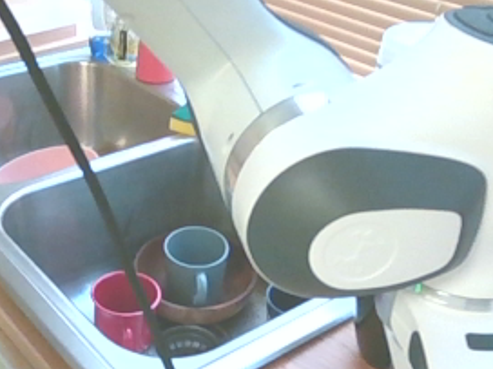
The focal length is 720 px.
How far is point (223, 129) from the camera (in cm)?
37.9
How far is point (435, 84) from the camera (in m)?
0.313
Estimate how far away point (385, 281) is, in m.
0.335
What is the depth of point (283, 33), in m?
0.397
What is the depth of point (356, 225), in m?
0.314
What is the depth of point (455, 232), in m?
0.322
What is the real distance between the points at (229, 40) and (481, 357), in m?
0.212
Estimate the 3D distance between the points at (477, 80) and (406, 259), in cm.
8.3
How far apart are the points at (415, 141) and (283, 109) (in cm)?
6.3
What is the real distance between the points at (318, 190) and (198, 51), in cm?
12.5
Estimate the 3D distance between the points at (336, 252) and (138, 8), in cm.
16.0
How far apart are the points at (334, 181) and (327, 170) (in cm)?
0.6
